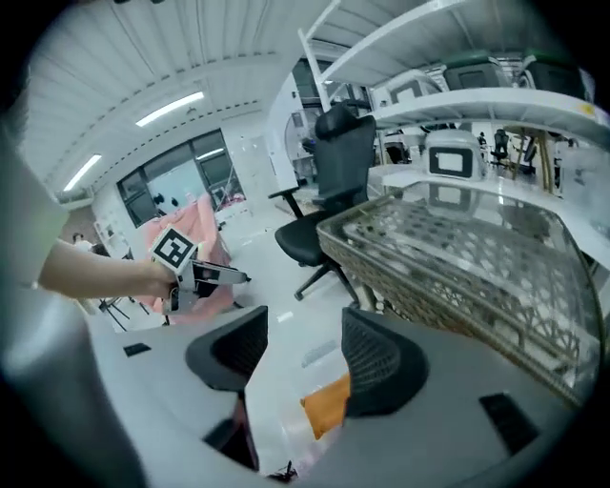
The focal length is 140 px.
Estimate how far from the lens point (282, 122) is. Measure in m.
3.21 m.

Range to point (399, 209), in m?
0.36 m.

distance from point (250, 124) to point (351, 122), in m?
3.63 m.

what depth is point (351, 122) at
Measure in m.
0.63 m.

Depth of point (250, 124) from the viewer, in m?
2.92 m.

Give the depth of point (254, 126) relative to the camera. Measure in m.
2.97 m.

What's the depth to point (233, 208), in m?
3.17 m.

Less than 2 m between the lens and point (250, 271)? Answer yes or no.
Yes.

